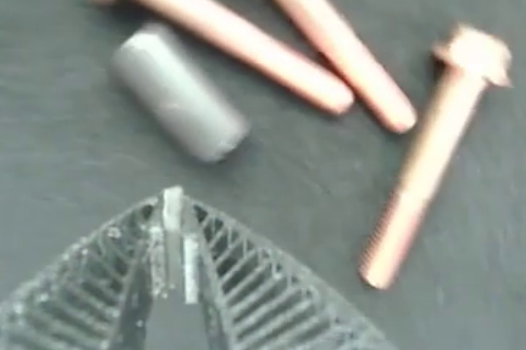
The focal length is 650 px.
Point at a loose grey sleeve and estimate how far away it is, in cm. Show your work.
Position in the image: (176, 92)
Opposite edges: (128, 37), (231, 152)
Apparent size = sqrt((231 - 128)^2 + (152 - 37)^2) = 154 px
True size ≈ 3.9 cm
Distance = focal length * true size / apparent size = 650 * 3.9 / 154 = 16.5 cm
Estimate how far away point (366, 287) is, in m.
0.18
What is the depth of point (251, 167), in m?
0.17
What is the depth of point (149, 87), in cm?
15.5
